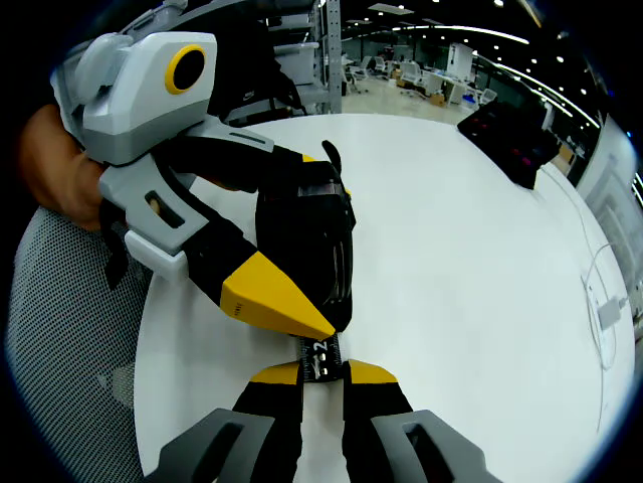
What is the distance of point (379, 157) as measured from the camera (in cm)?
26.2

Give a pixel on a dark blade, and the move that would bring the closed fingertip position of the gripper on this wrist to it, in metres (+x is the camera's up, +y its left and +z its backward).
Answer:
(319,354), offset (0.007, 0.006, 0.016)

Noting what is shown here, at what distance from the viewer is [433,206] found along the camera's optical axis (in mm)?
206

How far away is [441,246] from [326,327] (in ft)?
0.478

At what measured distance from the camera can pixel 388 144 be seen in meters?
0.287

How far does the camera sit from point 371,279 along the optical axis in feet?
0.534

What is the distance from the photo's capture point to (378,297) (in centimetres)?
15.4

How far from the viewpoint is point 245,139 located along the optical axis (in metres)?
0.131

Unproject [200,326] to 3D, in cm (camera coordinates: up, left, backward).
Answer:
(-5.6, 9.8, -14.3)

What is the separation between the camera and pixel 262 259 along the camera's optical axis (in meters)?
0.084

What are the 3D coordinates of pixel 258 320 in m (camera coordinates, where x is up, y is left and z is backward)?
(-0.027, 0.028, -0.085)

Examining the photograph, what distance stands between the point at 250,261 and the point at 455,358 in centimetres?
15.1

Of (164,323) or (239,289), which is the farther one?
(164,323)

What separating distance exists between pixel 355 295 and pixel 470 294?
0.102 m

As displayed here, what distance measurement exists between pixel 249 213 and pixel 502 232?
29.3 centimetres

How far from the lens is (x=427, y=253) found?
0.570 ft

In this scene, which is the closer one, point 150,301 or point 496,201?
point 150,301

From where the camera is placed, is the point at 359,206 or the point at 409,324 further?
the point at 359,206
